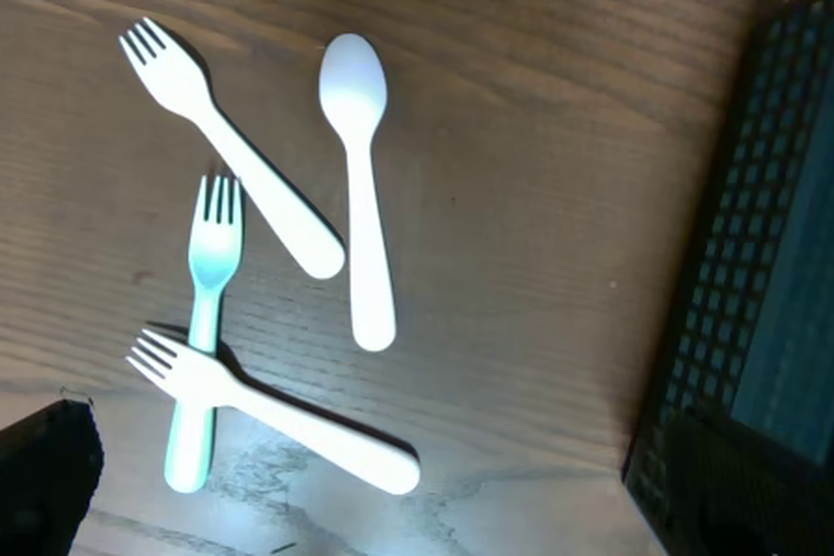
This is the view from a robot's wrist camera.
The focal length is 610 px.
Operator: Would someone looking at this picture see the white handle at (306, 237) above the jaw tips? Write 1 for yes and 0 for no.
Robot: 1
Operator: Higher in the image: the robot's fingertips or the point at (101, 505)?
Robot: the robot's fingertips
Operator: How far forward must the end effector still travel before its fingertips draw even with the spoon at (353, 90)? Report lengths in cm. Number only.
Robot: 23.1
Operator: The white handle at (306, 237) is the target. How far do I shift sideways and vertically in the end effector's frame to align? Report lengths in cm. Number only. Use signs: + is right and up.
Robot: (-3.3, -7.0)
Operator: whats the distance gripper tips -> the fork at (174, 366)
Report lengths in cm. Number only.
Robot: 23.3
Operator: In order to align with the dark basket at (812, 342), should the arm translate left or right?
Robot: right
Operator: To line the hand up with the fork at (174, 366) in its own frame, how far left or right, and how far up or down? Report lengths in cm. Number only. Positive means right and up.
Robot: (-9.9, -12.6)
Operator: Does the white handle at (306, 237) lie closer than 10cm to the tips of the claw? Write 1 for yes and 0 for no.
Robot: 0
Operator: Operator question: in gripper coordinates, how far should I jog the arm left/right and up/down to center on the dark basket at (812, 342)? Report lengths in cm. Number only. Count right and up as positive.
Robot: (23.3, -12.5)
